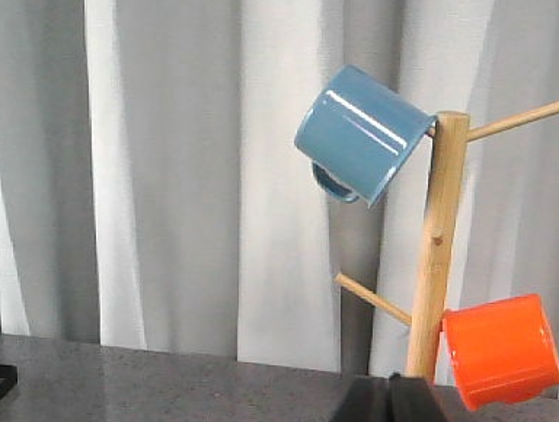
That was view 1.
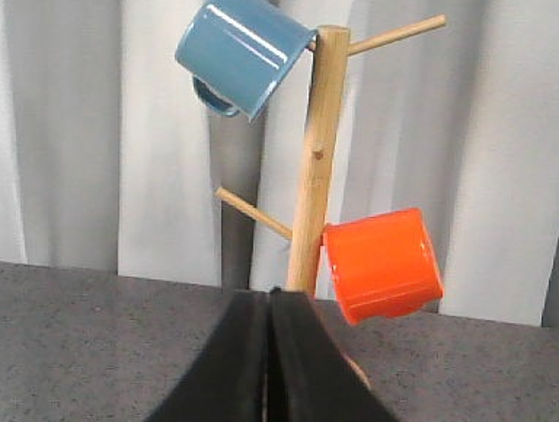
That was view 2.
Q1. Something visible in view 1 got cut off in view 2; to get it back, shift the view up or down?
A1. Up.

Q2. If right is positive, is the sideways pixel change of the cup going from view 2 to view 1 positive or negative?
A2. Positive.

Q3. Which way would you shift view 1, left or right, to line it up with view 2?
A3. Left.

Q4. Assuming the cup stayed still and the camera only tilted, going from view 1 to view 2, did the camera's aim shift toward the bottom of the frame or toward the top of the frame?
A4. Toward the bottom of the frame.

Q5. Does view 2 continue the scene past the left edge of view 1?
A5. No.

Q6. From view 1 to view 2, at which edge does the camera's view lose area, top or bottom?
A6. Top.

